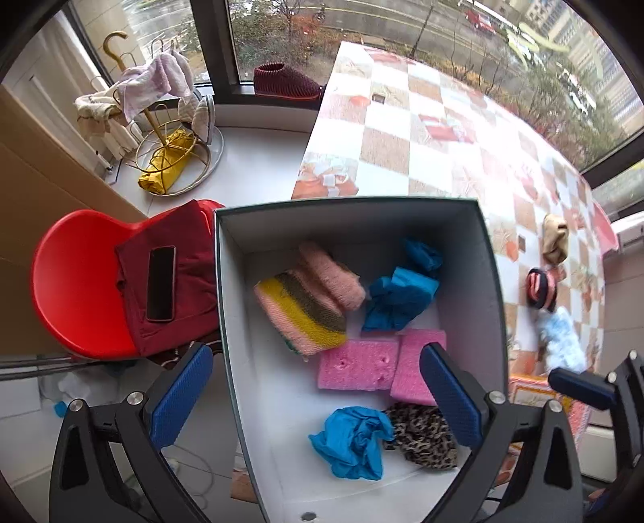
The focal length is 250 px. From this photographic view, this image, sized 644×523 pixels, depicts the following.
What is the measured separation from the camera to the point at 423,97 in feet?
1.005

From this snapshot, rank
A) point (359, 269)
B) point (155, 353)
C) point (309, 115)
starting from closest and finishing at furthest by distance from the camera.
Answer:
point (359, 269), point (155, 353), point (309, 115)

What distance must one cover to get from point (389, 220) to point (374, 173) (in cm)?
10.6

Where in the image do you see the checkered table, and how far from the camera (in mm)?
(442,120), 301 mm

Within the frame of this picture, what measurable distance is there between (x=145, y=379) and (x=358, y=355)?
865 millimetres

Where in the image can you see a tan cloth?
[555, 239]

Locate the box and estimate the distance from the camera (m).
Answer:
(354, 209), 0.168 m

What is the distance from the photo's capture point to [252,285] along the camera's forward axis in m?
0.233

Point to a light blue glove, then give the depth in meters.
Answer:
[350, 440], 0.174 meters

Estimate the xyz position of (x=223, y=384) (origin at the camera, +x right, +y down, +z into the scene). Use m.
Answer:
(-0.303, 0.361, 0.719)

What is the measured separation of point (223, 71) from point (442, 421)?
104.6 cm

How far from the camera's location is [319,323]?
0.620 feet

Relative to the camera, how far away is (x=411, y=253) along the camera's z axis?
20.2cm

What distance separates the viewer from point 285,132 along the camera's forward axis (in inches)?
35.30

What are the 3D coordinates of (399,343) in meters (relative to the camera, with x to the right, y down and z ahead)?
(0.079, 0.065, 0.218)

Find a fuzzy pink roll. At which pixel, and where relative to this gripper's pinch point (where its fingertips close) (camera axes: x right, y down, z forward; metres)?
[331, 276], offset (0.012, -0.033, 0.054)

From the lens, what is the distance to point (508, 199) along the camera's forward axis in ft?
0.949

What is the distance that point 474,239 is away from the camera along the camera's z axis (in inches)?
7.00

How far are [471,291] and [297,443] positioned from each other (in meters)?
0.220

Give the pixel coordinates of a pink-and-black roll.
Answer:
(541, 288)

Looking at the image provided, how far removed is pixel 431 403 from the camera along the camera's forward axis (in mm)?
183

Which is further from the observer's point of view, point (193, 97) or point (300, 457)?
point (193, 97)

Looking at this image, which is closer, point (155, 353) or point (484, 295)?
point (484, 295)
